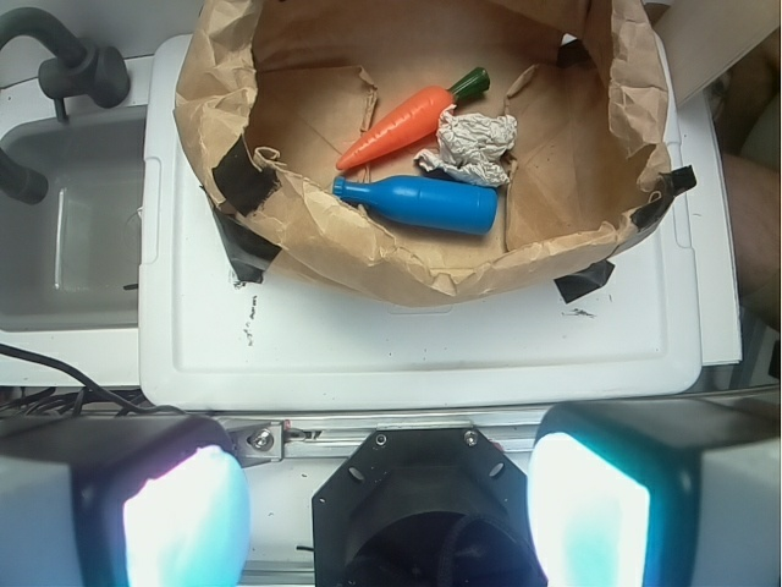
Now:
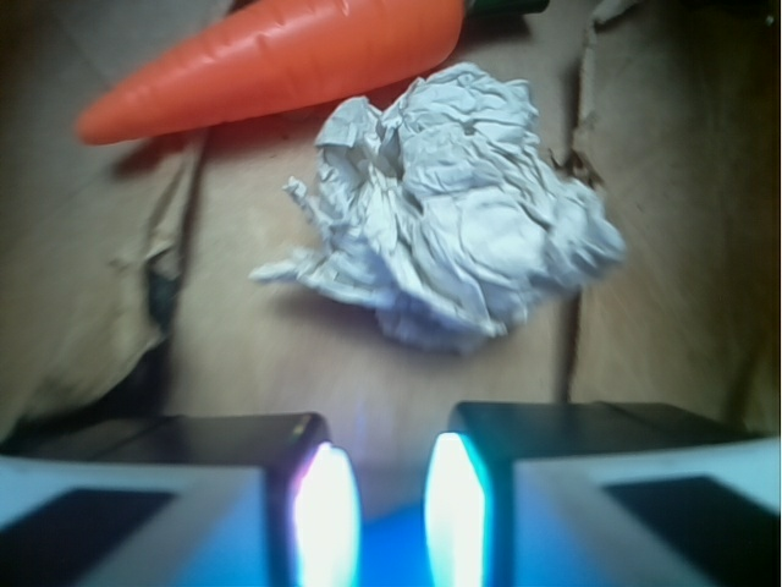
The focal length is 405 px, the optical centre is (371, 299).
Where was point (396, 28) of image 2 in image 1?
[430, 119]
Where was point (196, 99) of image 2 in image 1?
[371, 152]
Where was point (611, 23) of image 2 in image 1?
[515, 94]
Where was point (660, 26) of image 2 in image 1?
[545, 83]
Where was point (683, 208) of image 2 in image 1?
[555, 163]
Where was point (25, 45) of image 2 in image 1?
[296, 131]
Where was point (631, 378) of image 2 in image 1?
[529, 231]
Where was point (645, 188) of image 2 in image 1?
[537, 158]
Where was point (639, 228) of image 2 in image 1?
[533, 174]
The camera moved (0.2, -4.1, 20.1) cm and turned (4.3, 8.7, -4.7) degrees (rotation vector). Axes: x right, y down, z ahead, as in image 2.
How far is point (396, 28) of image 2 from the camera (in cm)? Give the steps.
Match in image 1: (430, 119)
Lens distortion: too large to triangulate
Depth ≈ 8.9 cm
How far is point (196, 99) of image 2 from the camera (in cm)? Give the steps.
Match in image 1: (371, 152)
Lens distortion: small
Without the rotation = (371, 152) rotated by (-4.3, -8.7, 4.7) degrees = (321, 182)
Shift in x = 321 - 196 = 125 px
Pixels from centre = 321 - 371 = -50 px
Depth = (focal length × move right - pixels from centre × move ahead) / shift = (405 × 0.2 - (-50) × 20.1) / 125 = (81 - (-1005)) / 125 = 1086 / 125 = 8.7 cm
